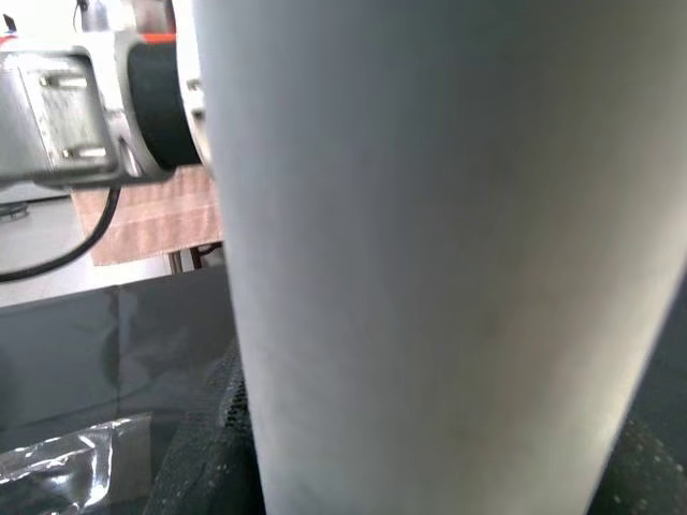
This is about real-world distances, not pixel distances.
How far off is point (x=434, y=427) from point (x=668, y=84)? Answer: 0.047 meters
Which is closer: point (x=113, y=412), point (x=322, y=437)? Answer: point (x=322, y=437)
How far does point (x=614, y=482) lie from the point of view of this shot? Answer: 0.065 meters
